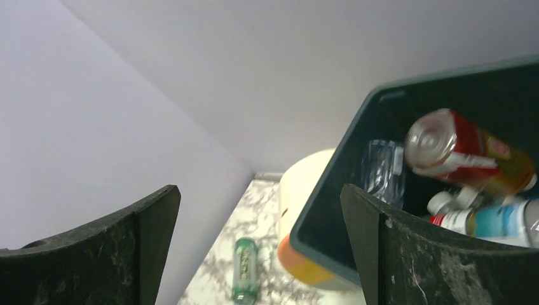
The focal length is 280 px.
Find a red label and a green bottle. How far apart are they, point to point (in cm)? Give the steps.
Red label: at (464, 149), depth ≈ 28.4 cm
Green bottle: at (244, 266), depth ≈ 74.8 cm
Offset in the image plane ≈ 41.5 cm
Depth offset = 74.8 - 28.4 = 46.4 cm
Total distance = sqrt(offset in the image plane^2 + depth offset^2) = sqrt(41.5^2 + 46.4^2) = 62.3 cm
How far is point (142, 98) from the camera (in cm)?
90.9
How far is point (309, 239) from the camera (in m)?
0.327
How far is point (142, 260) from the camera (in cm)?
10.5
